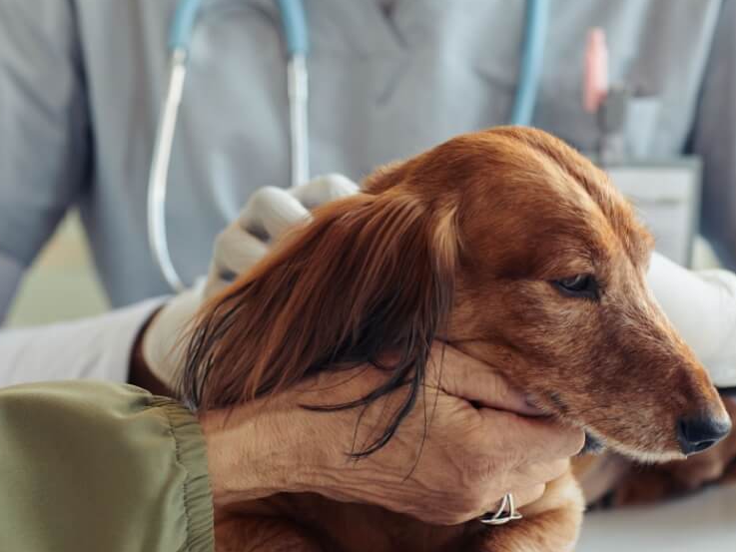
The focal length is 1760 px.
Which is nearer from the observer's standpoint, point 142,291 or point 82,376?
point 82,376

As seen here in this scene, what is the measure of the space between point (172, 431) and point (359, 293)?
4.5 inches

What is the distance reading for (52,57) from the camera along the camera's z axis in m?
1.47

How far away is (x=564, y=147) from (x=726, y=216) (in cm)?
58

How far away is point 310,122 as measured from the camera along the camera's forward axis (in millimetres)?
1445

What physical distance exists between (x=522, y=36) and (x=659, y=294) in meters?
0.48

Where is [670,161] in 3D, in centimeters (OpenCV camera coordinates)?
(22, -8, 131)

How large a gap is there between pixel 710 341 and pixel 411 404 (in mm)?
286

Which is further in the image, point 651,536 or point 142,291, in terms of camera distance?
point 142,291

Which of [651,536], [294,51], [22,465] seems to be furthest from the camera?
[294,51]

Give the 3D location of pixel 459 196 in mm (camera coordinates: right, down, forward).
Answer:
(46, -40, 890)

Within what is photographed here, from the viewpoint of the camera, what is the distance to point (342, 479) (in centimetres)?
90

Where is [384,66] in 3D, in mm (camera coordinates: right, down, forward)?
(14, -172, 1447)

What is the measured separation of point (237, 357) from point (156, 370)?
0.81 ft

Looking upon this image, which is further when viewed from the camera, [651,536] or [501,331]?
[651,536]

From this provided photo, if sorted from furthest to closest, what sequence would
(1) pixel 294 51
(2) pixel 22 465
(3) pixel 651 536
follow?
(1) pixel 294 51 > (3) pixel 651 536 > (2) pixel 22 465

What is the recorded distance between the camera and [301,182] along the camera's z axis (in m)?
1.39

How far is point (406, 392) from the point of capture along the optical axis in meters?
0.87

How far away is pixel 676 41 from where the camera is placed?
1.46 metres

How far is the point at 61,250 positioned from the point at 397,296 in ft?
10.5

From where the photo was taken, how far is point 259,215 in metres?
0.97

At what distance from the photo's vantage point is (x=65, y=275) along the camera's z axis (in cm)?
500

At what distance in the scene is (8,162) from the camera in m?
1.44
